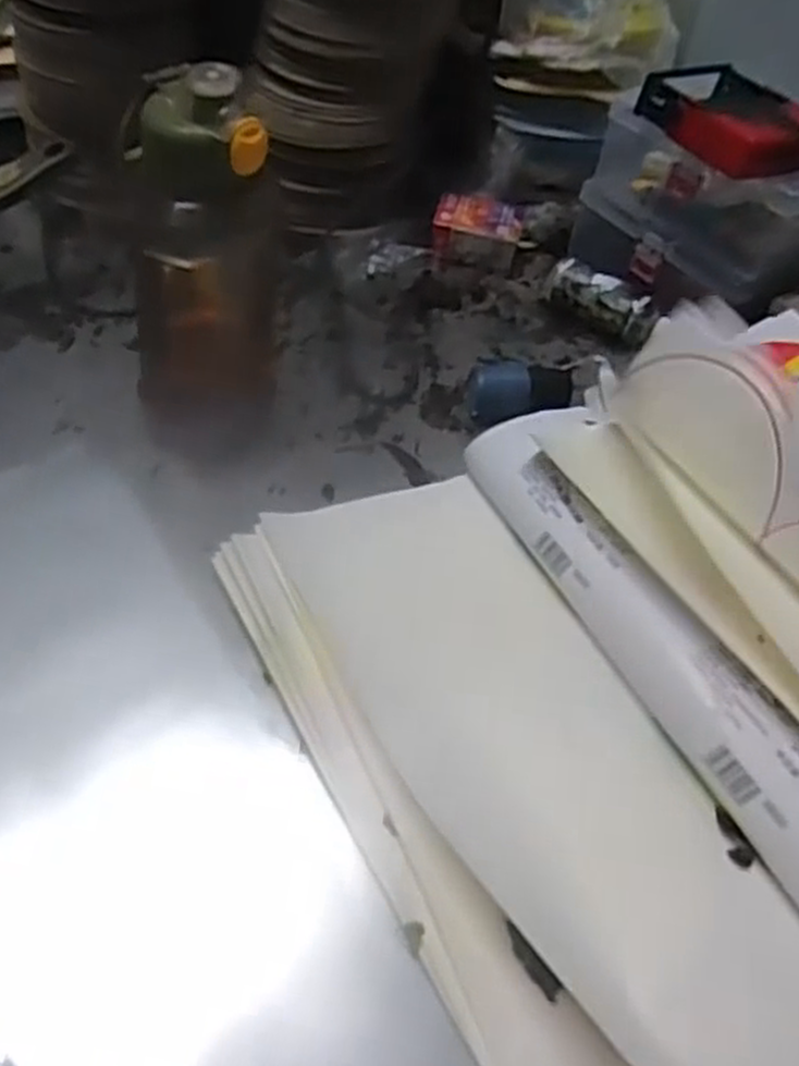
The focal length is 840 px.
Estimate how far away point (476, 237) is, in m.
0.734
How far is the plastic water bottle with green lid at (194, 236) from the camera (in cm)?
53.8
